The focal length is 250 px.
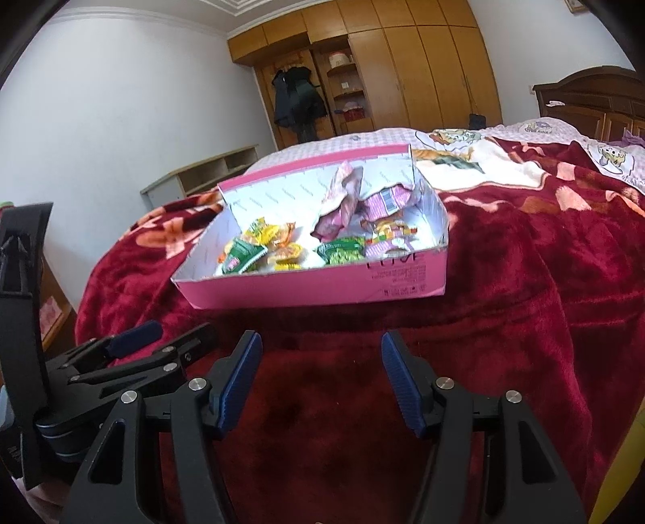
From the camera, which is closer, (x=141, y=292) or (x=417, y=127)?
(x=141, y=292)

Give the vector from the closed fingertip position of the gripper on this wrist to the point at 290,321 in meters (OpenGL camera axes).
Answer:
(-0.032, -0.011, -0.098)

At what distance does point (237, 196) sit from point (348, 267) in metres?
0.239

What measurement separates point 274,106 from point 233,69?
2.828 ft

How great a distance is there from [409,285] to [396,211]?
0.289 ft

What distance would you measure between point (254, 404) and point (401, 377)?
134mm

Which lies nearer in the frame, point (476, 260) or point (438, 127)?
point (476, 260)

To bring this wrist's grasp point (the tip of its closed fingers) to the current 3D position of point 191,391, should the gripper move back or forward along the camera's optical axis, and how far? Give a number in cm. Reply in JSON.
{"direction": "back", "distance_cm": 6.1}

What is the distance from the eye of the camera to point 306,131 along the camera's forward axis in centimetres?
296.6

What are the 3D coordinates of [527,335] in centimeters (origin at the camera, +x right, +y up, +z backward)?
(13.5, -4.3, -11.9)

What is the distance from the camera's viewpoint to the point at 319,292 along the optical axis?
0.207 metres

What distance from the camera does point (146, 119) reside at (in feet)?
4.100

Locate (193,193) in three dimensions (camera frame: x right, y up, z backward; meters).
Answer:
(-0.854, 0.509, -1.417)

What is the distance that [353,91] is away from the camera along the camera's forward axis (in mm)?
2449

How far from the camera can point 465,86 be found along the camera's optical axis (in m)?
1.847

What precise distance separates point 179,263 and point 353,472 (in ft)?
1.123

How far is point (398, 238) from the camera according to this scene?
23.3cm

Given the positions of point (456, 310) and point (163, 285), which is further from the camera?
point (163, 285)

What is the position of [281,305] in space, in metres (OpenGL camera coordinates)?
(-0.039, -0.032, -0.229)

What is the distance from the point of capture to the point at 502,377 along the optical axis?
0.367ft

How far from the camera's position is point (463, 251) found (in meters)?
0.211

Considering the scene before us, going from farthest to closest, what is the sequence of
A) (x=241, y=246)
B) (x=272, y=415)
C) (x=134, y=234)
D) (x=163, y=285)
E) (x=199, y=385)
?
(x=134, y=234) → (x=163, y=285) → (x=241, y=246) → (x=272, y=415) → (x=199, y=385)

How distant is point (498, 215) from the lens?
0.702ft

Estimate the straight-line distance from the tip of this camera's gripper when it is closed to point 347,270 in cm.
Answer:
6.9

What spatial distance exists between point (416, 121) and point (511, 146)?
2253mm

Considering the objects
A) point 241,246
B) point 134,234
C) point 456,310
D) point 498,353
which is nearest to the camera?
point 498,353

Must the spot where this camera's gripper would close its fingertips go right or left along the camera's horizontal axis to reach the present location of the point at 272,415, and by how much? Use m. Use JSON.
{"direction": "left", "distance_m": 0.038}
